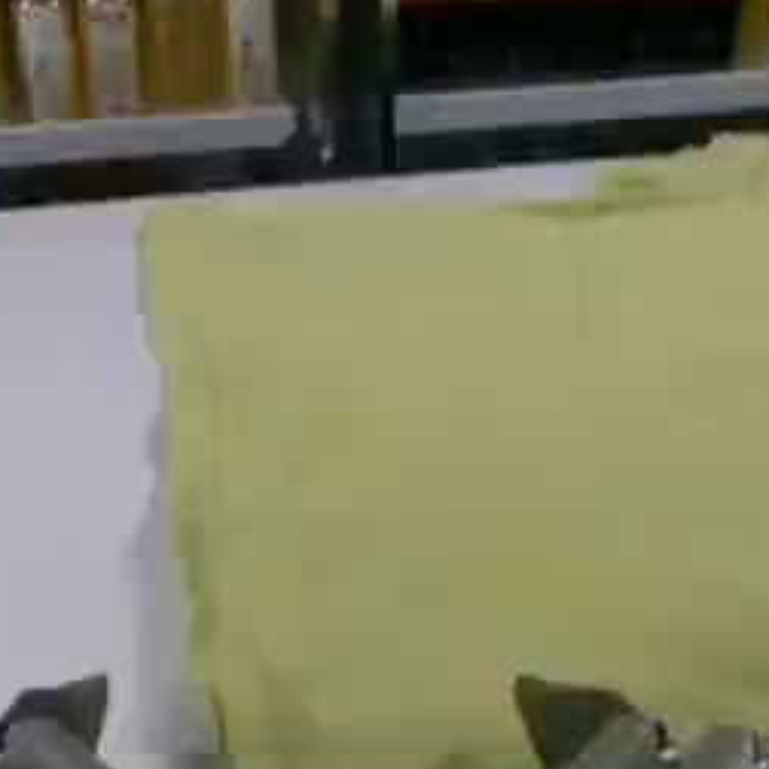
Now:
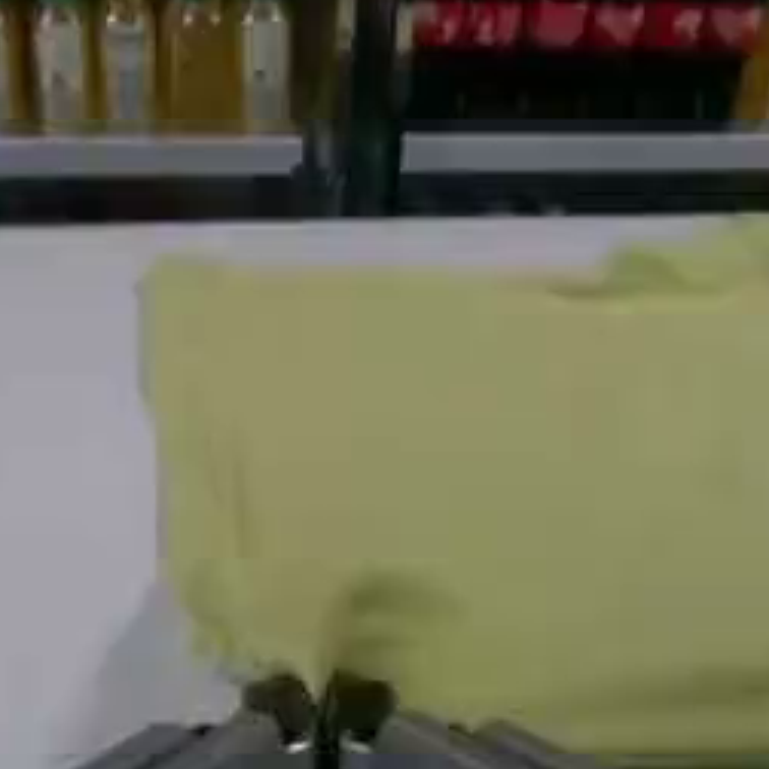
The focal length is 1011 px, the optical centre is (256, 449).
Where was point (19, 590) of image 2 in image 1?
[11, 577]
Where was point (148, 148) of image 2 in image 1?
[137, 127]
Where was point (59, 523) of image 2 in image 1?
[51, 506]
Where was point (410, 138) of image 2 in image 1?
[403, 100]
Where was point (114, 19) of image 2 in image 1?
out of view
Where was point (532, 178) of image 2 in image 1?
[532, 133]
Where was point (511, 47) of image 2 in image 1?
out of view
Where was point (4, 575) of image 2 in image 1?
out of view
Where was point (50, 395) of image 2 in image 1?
[39, 377]
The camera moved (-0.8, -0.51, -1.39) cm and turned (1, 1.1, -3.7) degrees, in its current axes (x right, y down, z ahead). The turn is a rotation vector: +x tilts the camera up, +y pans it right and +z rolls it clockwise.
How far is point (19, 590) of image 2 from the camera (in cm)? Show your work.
Same point in image 1: (11, 577)
Lens distortion: small
With the camera's turn undone = (11, 577) rotated by (-1, -1.1, 3.7) degrees = (-19, 579)
Shift in x = -19 - 19 = -38 px
Pixels from centre = -19 - 256 = -275 px
Depth = (focal length * move right - pixels from centre * move ahead) / shift = (1011 * (-0.8) - (-275) * (-1.39)) / (-38) = (-808.8 - 382.25) / (-38) = -1191.05 / (-38) = 31.3 cm
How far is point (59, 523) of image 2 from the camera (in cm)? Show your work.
Same point in image 1: (51, 506)
Lens distortion: small
With the camera's turn undone = (51, 506) rotated by (-1, -1.1, 3.7) degrees = (27, 510)
Shift in x = 27 - 59 = -32 px
Pixels from centre = 27 - 256 = -229 px
Depth = (focal length * move right - pixels from centre * move ahead) / shift = (1011 * (-0.8) - (-229) * (-1.39)) / (-32) = (-808.8 - 318.31) / (-32) = -1127.11 / (-32) = 35.2 cm
